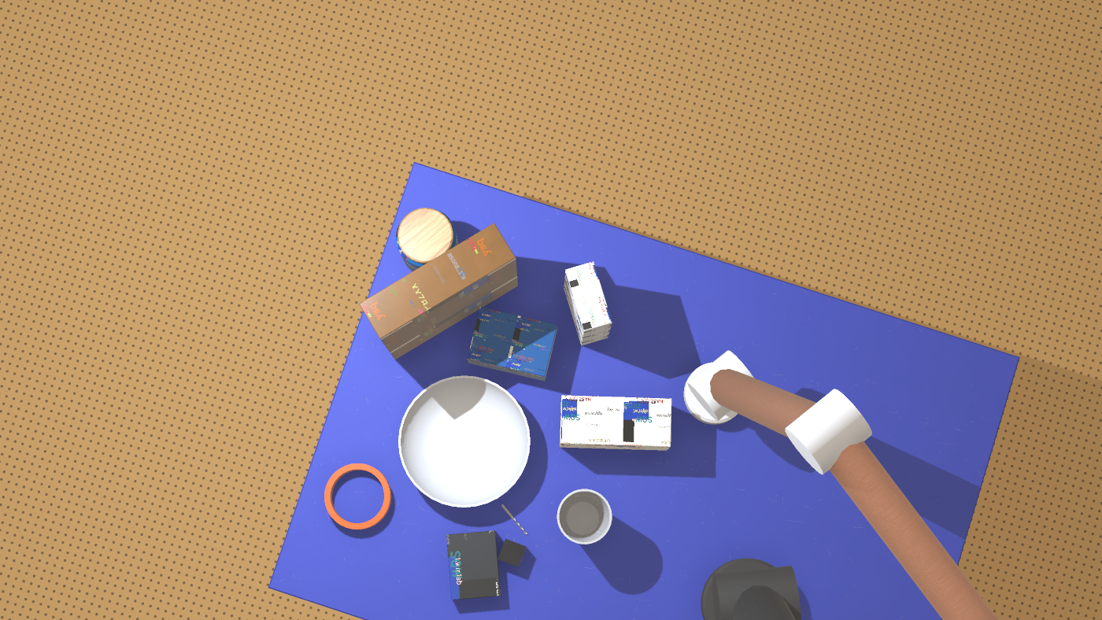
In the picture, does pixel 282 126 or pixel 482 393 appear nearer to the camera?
pixel 482 393

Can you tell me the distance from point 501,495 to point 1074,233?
1.291 metres

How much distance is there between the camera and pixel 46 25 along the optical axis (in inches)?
135.80

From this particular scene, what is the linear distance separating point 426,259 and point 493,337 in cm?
14.9

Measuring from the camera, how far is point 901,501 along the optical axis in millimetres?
2152

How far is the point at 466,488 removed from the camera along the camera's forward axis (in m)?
2.727

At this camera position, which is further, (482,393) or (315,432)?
(315,432)

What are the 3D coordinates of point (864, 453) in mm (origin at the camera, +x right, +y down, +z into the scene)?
(349, 160, 2144)

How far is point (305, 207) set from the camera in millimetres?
3409

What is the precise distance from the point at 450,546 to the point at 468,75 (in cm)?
105.5

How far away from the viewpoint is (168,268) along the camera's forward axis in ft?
11.134

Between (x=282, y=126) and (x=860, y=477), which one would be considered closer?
(x=860, y=477)

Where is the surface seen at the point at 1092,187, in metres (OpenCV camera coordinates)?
(0.961, -0.217, 3.422)

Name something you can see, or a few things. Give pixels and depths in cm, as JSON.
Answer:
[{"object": "block", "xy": [512, 552], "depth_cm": 269.9}]

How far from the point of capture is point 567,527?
270.2 centimetres

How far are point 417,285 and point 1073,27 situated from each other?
1533 mm

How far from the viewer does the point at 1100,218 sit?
341.5cm

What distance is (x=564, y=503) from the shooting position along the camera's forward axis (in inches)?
104.42
